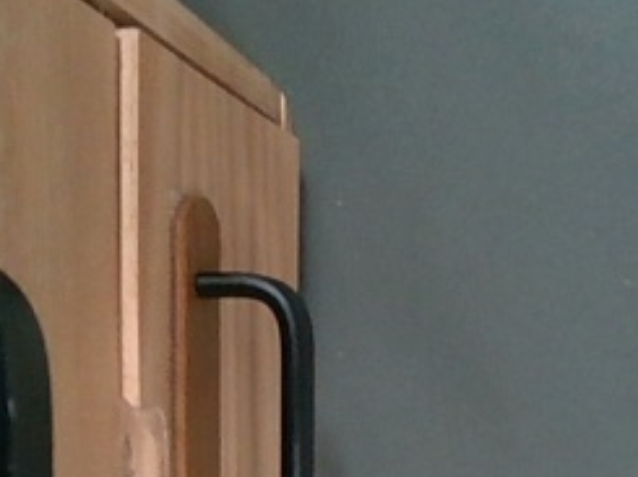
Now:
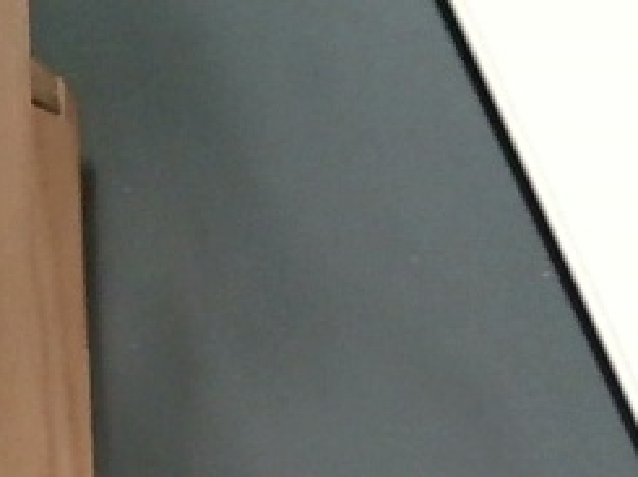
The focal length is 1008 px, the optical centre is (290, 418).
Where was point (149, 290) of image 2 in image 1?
[358, 302]
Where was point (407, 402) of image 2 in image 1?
[614, 421]
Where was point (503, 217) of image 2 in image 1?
out of view
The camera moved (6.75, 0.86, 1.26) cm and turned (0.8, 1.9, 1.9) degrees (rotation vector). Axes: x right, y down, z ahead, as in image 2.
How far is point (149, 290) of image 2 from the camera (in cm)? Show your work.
Same point in image 1: (358, 302)
Lens distortion: small
With the camera's turn undone = (358, 302) rotated by (-0.8, -1.9, -1.9) degrees = (321, 315)
Shift in x = 321 - 149 = 172 px
Pixels from centre = 321 - 290 = 31 px
Depth = (focal length * move right - pixels from centre * move ahead) / shift = (1008 * 6.75 - 31 * 1.26) / 172 = (6804 - 39.06) / 172 = 6764.94 / 172 = 39.3 cm
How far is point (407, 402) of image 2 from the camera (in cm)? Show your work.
Same point in image 1: (614, 421)
Lens distortion: small
With the camera's turn undone = (614, 421) rotated by (-0.8, -1.9, -1.9) degrees = (578, 425)
Shift in x = 578 - 407 = 171 px
Pixels from centre = 578 - 290 = 288 px
Depth = (focal length * move right - pixels from centre * move ahead) / shift = (1008 * 6.75 - 288 * 1.26) / 171 = (6804 - 362.88) / 171 = 6441.12 / 171 = 37.7 cm
